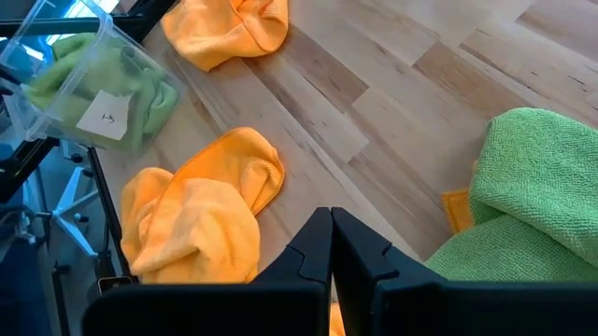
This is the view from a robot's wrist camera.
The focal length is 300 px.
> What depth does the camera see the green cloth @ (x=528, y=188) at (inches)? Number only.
8
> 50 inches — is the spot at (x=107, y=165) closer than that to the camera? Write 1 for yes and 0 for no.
1
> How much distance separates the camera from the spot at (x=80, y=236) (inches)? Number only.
70
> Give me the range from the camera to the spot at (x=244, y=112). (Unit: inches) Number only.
17
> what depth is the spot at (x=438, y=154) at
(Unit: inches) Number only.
12
